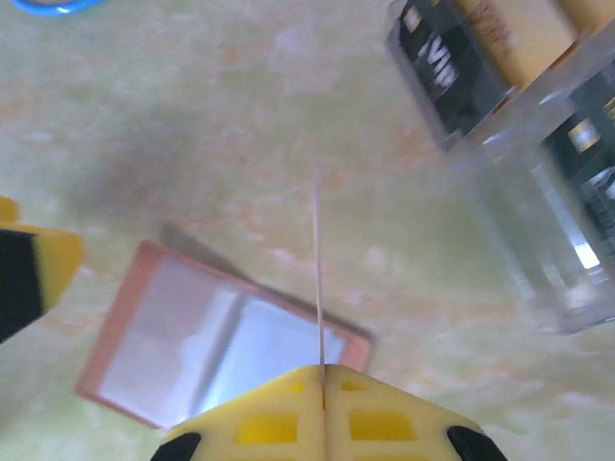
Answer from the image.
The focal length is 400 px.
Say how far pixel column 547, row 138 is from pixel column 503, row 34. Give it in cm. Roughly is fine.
5 centimetres.
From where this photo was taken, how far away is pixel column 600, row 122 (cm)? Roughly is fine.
16 centimetres.
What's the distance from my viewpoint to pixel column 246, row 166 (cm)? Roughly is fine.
27 centimetres.
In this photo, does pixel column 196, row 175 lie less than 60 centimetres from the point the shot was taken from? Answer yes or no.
Yes.
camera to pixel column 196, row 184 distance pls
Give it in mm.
280 millimetres.
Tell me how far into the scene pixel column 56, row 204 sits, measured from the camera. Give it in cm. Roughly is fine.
31 centimetres.
